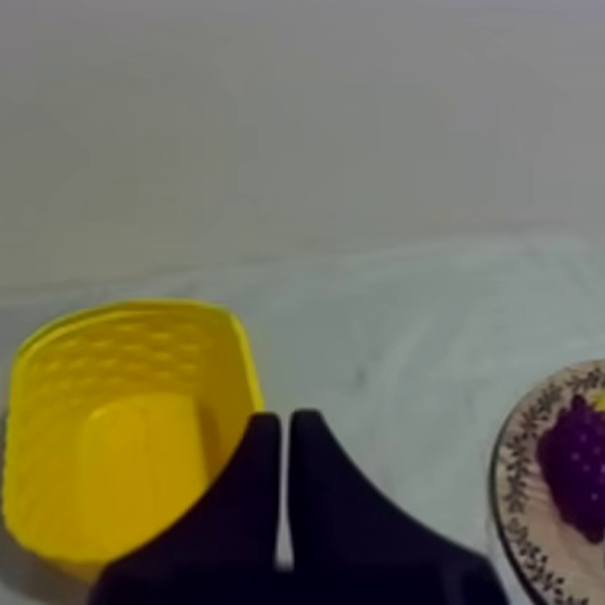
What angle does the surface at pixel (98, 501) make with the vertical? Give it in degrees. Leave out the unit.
86

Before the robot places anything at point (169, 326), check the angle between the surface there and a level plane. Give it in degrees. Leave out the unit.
87

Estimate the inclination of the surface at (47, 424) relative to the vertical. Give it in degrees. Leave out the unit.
11

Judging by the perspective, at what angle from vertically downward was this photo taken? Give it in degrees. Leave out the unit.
47

